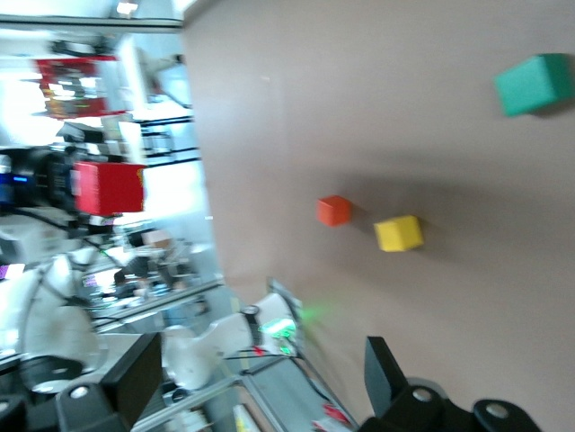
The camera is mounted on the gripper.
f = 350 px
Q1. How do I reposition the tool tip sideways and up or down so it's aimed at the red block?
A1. 0.178 m left and 0.067 m up.

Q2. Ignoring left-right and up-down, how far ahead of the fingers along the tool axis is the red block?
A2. 0.210 m.

